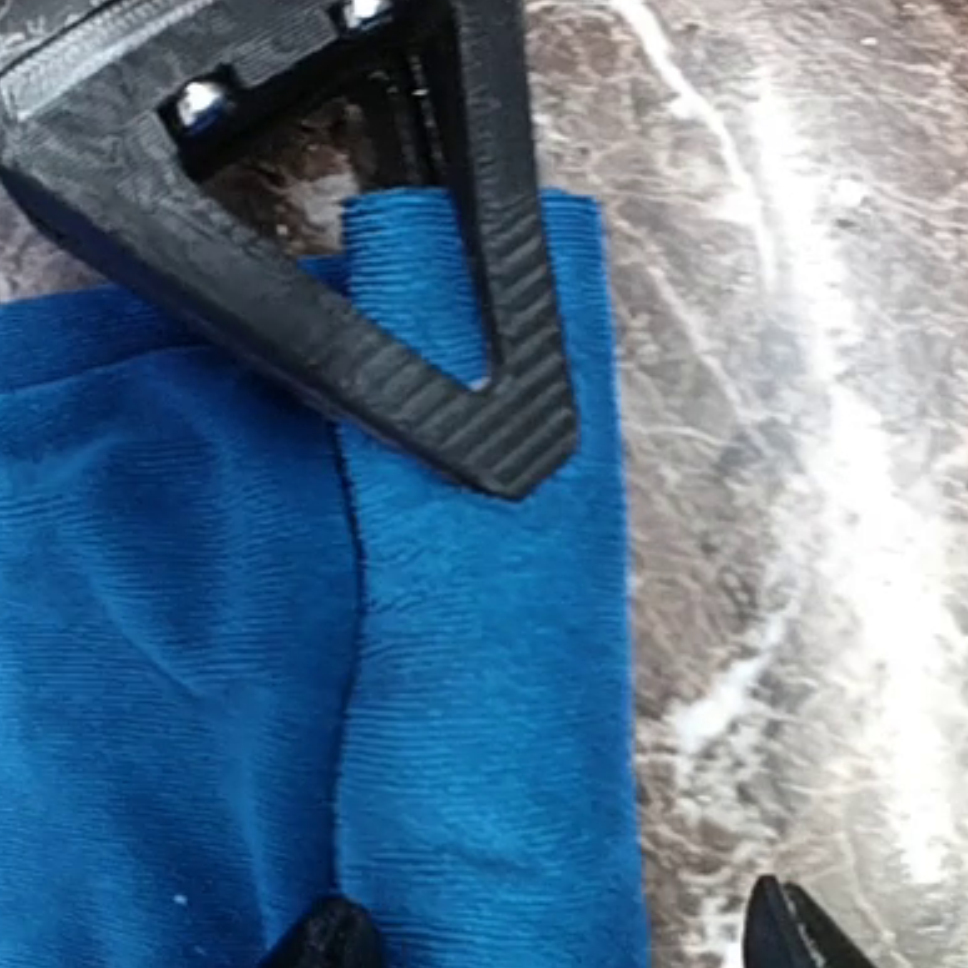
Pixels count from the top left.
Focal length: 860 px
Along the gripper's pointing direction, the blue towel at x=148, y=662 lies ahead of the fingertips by 40mm.
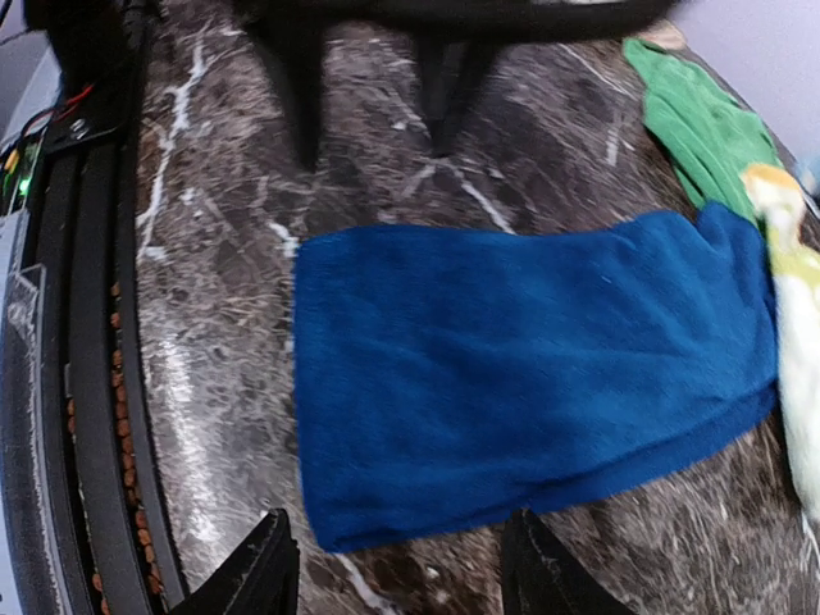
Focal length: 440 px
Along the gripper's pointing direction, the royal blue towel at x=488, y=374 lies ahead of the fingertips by 93mm.
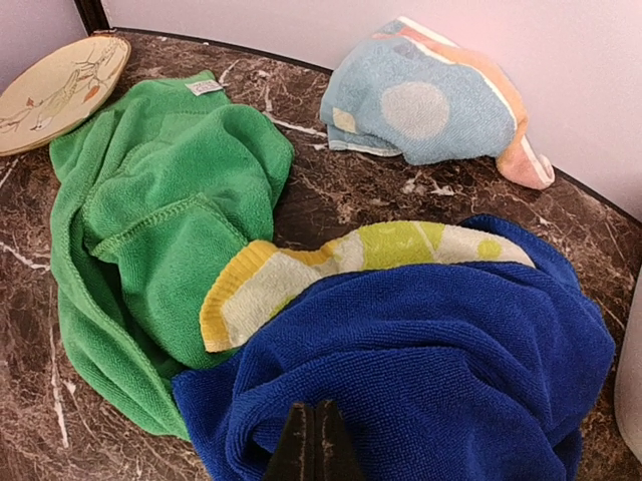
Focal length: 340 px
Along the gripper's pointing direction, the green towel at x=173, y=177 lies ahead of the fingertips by 147mm.
